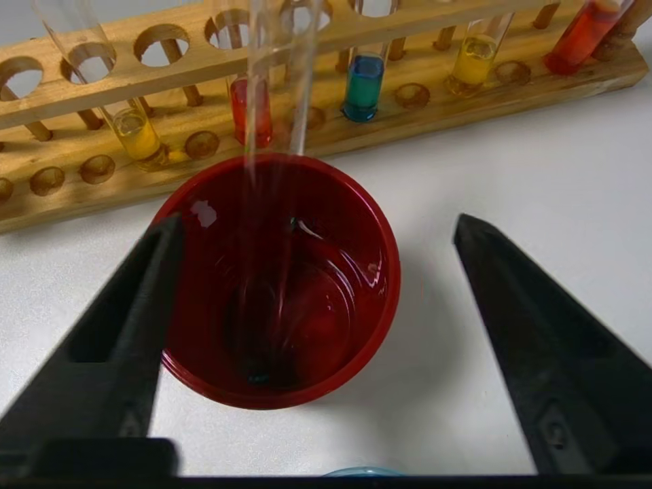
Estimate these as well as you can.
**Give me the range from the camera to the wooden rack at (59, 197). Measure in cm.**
22.5 cm.

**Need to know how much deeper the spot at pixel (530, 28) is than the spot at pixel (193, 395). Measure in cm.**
6.7 cm.

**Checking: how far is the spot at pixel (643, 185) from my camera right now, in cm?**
24.8 cm.

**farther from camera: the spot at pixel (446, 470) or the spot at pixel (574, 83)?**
The spot at pixel (574, 83).

